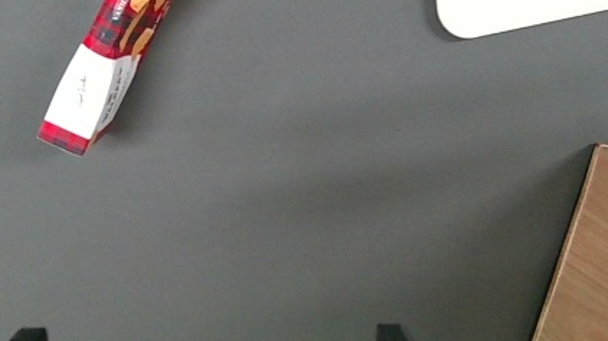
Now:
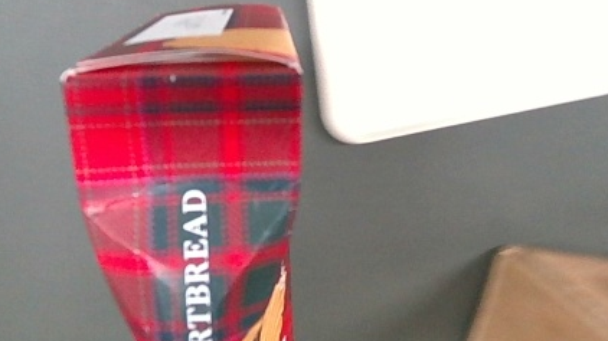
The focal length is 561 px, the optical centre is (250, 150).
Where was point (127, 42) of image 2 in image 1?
moved
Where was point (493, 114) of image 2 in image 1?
[590, 12]
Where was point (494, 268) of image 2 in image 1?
[593, 162]
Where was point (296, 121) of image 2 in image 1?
moved
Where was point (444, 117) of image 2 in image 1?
[544, 15]
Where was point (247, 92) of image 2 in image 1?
moved
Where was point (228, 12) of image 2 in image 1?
moved
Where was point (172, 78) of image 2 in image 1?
moved
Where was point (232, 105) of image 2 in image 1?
moved
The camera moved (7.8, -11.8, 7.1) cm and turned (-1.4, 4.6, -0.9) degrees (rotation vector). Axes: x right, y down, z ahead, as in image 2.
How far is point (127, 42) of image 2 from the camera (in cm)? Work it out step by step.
In image 1: it moved, so can't triangulate
Estimated depth ≈ 10.4 cm
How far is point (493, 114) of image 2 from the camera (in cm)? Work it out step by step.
In image 1: (590, 12)
Lens distortion: small
Corrected for the turn = (590, 12) rotated by (1.4, -4.6, 0.9) degrees = (535, 9)
Shift in y = 9 - 114 = -105 px
Pixels from centre = 9 - 150 = -141 px
Depth = (focal length × move down - pixels from centre × move ahead) / shift = (561 × (-11.8) - (-141) × 7.1) / (-105) = (-6619.8 - (-1001.1)) / (-105) = -5618.7 / (-105) = 53.5 cm
